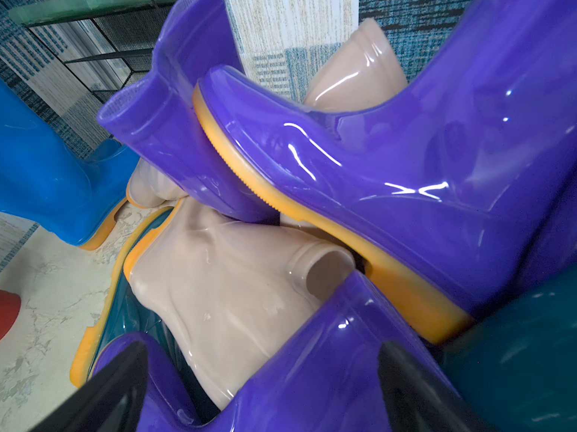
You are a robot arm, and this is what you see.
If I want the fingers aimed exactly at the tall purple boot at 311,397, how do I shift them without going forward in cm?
right: 2.7 centimetres, down: 6.5 centimetres
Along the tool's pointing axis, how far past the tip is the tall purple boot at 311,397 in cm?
2.4 centimetres
